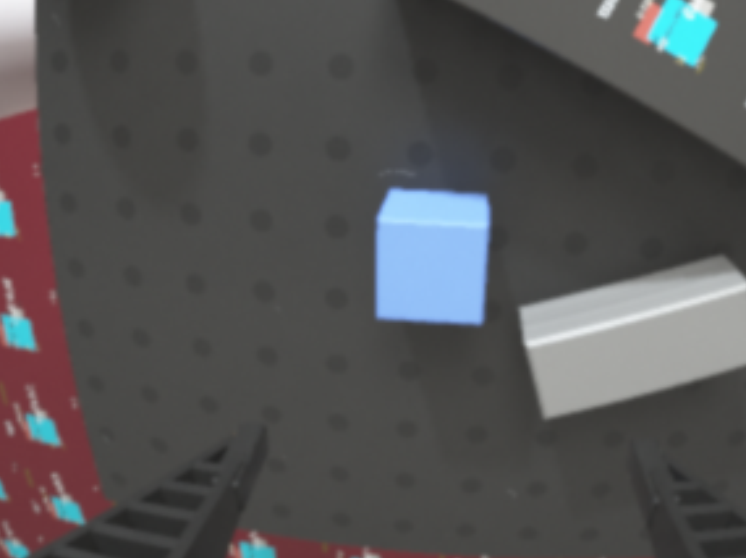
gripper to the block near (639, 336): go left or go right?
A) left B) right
B) right
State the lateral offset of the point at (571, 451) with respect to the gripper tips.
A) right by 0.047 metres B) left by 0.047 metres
A) right by 0.047 metres
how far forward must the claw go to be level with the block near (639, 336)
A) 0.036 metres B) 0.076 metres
B) 0.076 metres
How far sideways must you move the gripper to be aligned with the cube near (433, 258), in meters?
left by 0.006 metres
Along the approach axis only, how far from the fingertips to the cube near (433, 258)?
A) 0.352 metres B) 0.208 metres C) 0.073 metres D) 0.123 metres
C) 0.073 metres
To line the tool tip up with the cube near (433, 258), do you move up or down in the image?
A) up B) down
A) up
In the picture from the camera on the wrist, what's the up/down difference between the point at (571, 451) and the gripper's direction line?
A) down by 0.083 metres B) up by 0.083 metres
A) down by 0.083 metres
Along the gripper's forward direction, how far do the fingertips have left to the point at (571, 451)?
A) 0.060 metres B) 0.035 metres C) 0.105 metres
C) 0.105 metres
